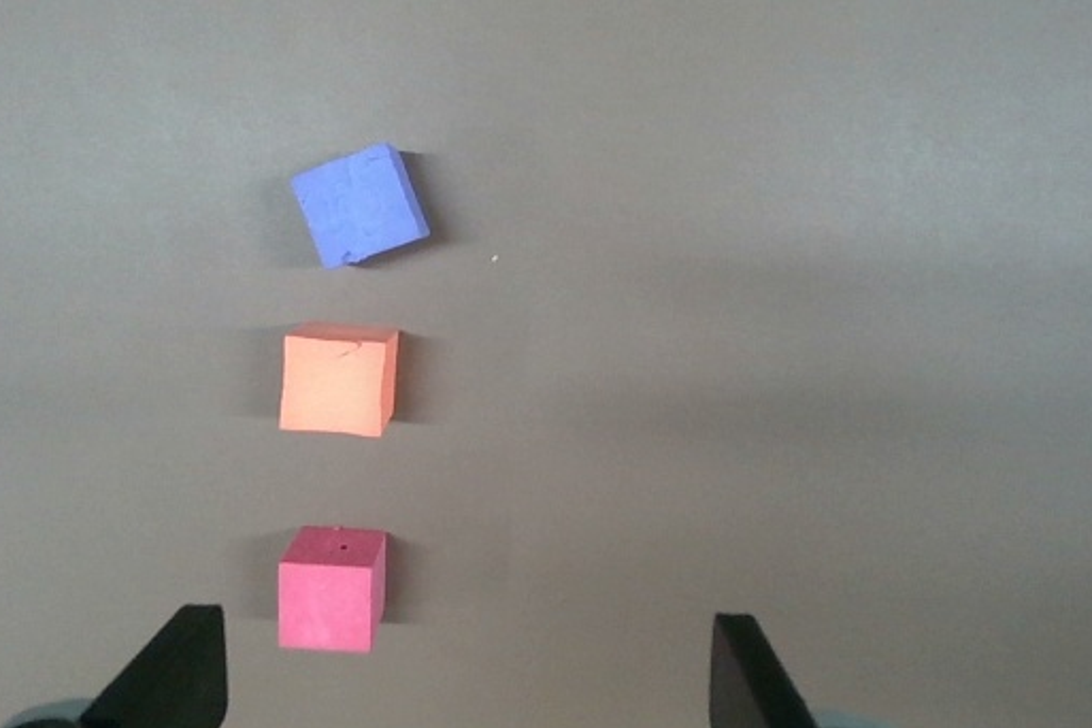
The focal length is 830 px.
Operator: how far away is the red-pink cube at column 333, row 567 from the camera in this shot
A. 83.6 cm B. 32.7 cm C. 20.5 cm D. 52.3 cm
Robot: D
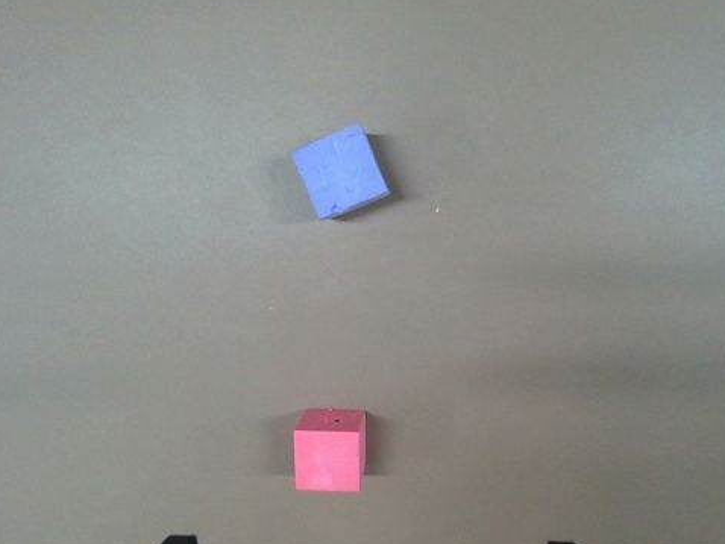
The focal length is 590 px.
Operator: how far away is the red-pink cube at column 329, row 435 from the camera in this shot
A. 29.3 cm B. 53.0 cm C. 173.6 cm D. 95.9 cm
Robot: B
